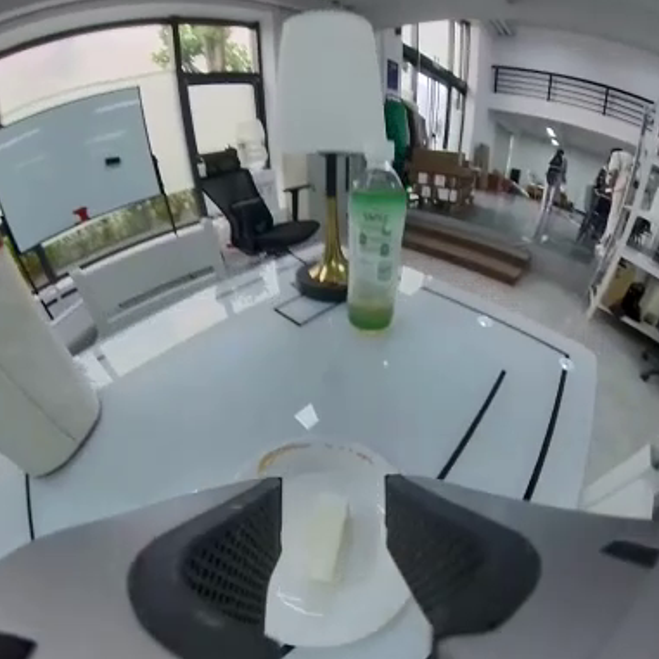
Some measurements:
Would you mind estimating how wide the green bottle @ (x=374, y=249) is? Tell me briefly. 58 mm or so.
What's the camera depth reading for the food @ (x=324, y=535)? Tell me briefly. 170 mm or so.
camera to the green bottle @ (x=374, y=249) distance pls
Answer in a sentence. That's 283 mm.
